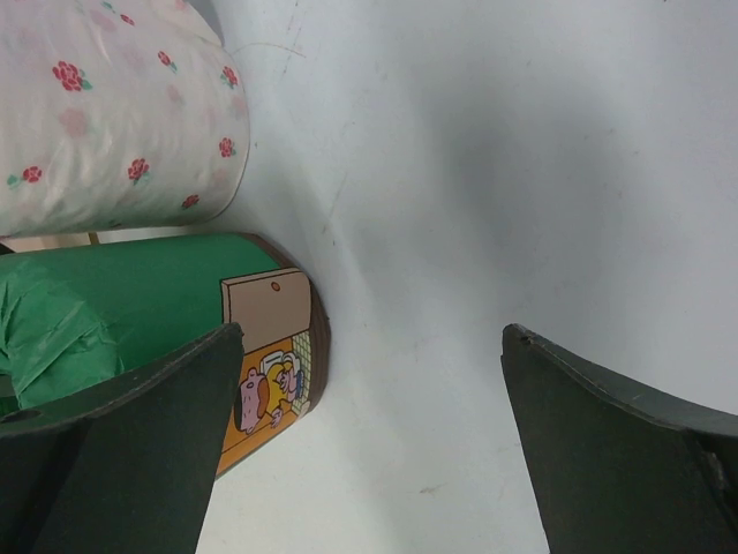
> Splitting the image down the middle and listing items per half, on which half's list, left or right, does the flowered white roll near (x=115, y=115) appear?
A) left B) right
A
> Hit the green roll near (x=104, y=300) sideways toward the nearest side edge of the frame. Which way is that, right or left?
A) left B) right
A
